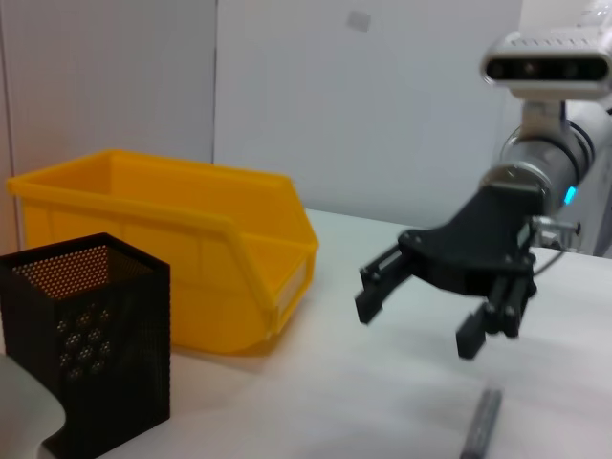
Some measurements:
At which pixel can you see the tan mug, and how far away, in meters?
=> I can't see the tan mug here.
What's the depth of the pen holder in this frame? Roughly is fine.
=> 0.32 meters
